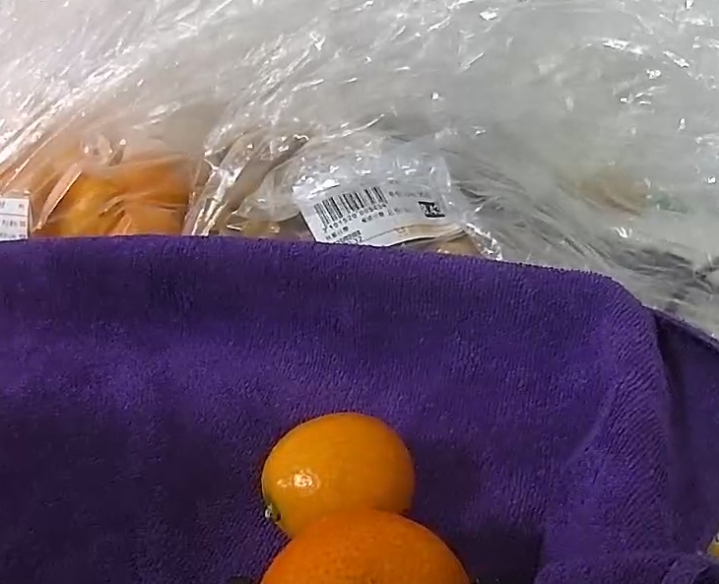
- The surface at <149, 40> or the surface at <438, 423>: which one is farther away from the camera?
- the surface at <149, 40>
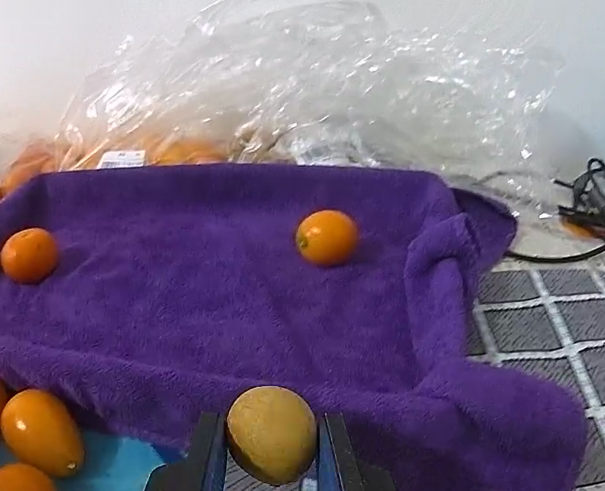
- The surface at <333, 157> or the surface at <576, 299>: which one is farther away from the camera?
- the surface at <333, 157>
